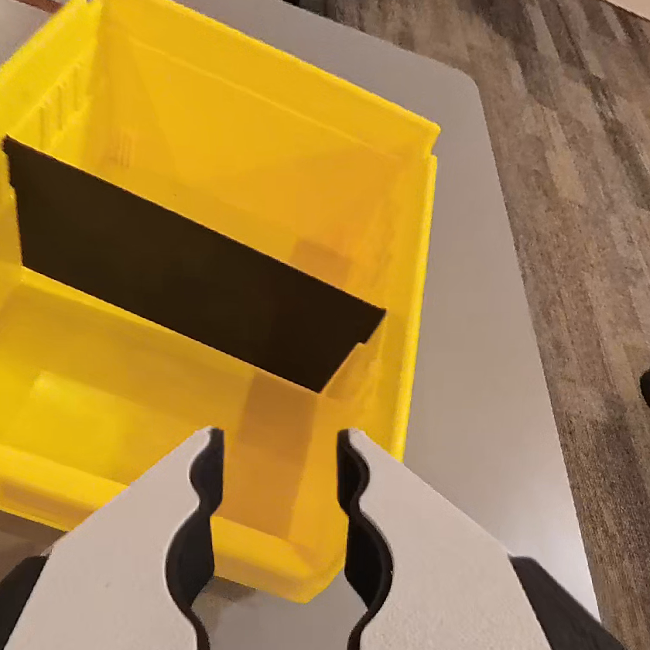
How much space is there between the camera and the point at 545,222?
7.341ft

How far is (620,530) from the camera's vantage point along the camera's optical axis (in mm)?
1398

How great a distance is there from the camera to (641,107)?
3252 mm

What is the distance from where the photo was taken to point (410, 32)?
2.85m

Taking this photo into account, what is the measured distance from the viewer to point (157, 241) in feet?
1.09

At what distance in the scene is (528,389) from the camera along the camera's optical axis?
46.0 cm

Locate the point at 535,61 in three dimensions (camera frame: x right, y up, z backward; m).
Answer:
(0.889, 1.035, -3.141)

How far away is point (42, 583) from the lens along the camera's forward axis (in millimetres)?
81

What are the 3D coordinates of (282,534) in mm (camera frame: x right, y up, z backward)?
(-21, -110, -303)

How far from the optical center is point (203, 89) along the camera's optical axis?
427 millimetres

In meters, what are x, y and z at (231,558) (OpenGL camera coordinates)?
(-0.037, -0.095, -0.234)

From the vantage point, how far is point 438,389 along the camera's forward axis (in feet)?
1.40
